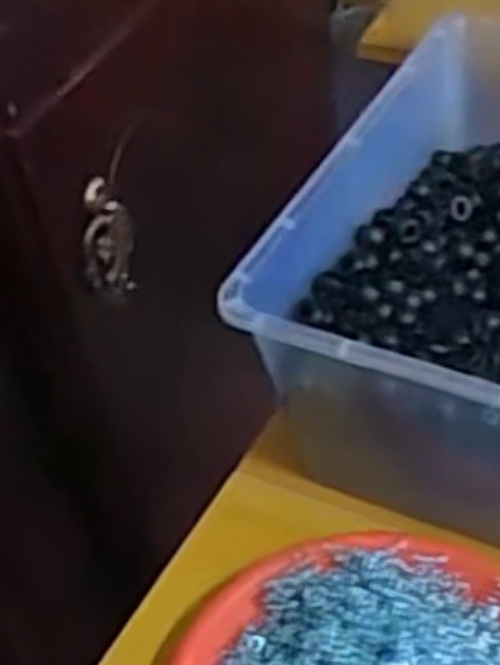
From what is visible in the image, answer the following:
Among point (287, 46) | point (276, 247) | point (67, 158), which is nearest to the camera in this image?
point (276, 247)

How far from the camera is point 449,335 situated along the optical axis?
56.2cm

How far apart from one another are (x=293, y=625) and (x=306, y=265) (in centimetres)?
19.1

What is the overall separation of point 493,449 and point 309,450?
0.103m

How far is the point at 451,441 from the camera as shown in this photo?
574mm

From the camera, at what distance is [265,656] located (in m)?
0.497

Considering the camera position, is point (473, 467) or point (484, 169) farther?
point (484, 169)

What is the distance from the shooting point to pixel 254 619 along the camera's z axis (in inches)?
20.45

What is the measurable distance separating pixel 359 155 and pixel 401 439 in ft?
0.520

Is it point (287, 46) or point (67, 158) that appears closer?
point (67, 158)

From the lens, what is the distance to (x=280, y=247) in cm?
54.9

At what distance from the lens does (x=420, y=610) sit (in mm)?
495

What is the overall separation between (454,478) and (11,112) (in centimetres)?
30.3

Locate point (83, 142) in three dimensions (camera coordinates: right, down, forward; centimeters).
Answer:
(-9.5, -10.7, 63.3)

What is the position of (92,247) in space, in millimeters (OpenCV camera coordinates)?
(-95, -50, 662)

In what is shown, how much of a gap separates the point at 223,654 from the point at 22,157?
28.7 cm

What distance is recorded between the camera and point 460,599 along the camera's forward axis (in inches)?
19.84

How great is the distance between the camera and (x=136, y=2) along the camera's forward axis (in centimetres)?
63.3

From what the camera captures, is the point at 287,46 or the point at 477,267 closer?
the point at 477,267

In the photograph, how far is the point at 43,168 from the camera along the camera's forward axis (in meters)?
0.611

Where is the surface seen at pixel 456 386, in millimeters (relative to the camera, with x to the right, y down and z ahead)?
(90, 23, 458)

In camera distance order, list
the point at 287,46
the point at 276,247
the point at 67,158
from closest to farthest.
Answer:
the point at 276,247
the point at 67,158
the point at 287,46

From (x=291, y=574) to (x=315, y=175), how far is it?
208 mm
